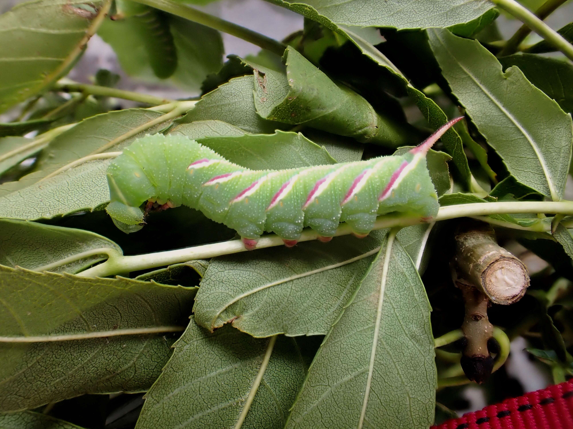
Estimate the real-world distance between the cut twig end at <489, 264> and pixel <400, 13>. 2 in.
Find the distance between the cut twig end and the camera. 3 in.
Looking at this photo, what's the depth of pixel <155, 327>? 3 in.
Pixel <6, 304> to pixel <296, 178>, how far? 2 in.
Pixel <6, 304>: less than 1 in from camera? No.
